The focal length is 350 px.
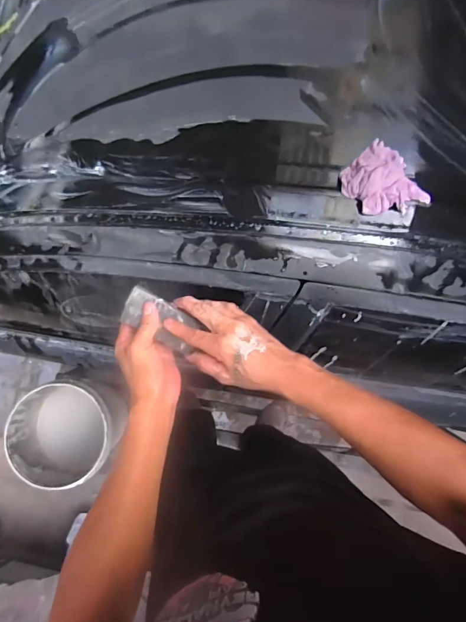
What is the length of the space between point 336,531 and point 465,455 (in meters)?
0.145

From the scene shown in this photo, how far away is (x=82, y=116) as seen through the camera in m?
0.596

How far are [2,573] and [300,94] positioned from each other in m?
1.849

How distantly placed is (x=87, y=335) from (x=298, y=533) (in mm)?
731

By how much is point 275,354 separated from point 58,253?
43.1cm

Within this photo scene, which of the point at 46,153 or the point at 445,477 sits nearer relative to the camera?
the point at 445,477

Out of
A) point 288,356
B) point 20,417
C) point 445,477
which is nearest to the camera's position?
point 445,477

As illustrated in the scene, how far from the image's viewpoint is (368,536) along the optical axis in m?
0.356

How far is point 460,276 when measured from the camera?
587mm

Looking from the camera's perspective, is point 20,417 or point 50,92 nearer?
point 50,92

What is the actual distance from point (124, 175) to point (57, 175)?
0.125 metres

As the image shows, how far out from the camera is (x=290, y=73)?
0.591 metres

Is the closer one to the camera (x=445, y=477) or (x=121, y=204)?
(x=445, y=477)

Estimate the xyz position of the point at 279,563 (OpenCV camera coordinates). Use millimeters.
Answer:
(45, 258, 378)

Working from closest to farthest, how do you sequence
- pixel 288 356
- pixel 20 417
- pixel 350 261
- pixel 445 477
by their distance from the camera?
pixel 445 477 < pixel 288 356 < pixel 350 261 < pixel 20 417

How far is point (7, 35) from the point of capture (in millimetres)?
639

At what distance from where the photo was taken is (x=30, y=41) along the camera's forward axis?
0.628 metres

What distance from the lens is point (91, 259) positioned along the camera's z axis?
2.002 ft

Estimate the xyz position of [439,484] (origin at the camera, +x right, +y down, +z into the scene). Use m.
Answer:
(0.199, 0.168, 0.371)

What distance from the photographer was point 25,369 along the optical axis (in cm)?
172.0

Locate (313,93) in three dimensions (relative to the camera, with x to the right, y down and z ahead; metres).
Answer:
(0.129, -0.361, 0.587)

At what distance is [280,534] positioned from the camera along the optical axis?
38.7 centimetres

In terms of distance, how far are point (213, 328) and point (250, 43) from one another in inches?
19.37
